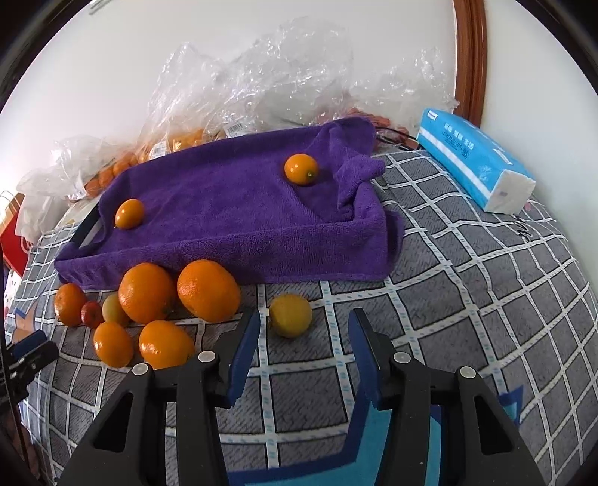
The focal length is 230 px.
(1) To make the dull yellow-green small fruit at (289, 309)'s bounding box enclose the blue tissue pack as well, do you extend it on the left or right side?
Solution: right
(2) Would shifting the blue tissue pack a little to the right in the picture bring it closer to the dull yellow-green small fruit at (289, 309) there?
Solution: no
